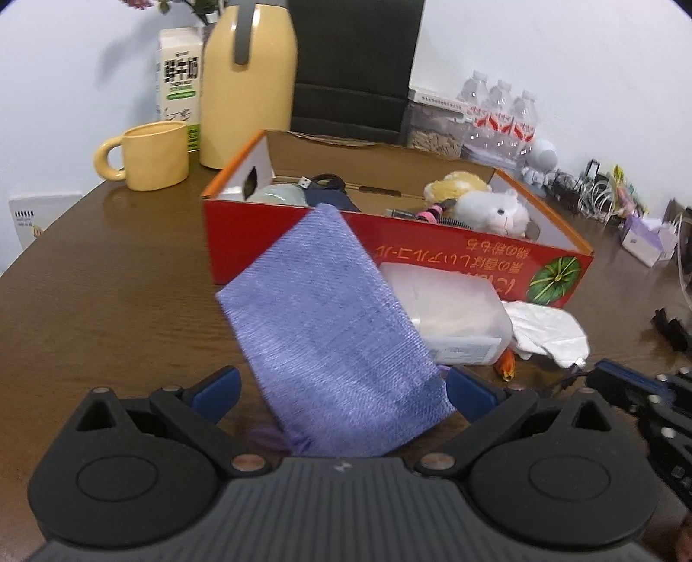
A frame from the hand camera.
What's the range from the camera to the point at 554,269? I'd say 9.2in.
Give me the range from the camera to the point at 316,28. Looks like 16.1in.
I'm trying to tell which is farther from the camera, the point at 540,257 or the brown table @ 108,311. Looks like the point at 540,257.
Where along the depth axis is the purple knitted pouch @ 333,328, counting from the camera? That's 7.0in.
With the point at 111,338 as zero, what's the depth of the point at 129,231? Close to 3.9in.
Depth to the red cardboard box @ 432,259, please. Looks like 8.8in.
